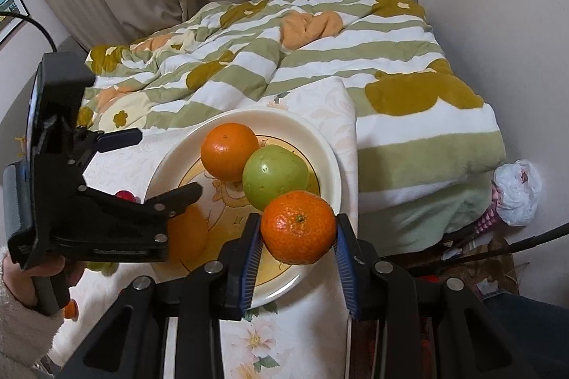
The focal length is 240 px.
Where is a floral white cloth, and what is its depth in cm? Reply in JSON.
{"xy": [285, 355], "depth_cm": 14.7}
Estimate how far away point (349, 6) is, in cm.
72.8
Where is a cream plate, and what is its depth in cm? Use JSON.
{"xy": [221, 210], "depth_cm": 22.7}
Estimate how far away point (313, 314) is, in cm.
16.0
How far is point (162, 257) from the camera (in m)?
0.127
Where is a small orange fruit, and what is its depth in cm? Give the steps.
Position in the image: (298, 228)
Edge pixels: (260, 227), (336, 227)
Size in pixels = 336 - 260 = 76 px
Real size ≈ 3.4 cm
Distance from the camera = focal length × real size / size in pixels = 240 × 3.4 / 76 = 10.7 cm
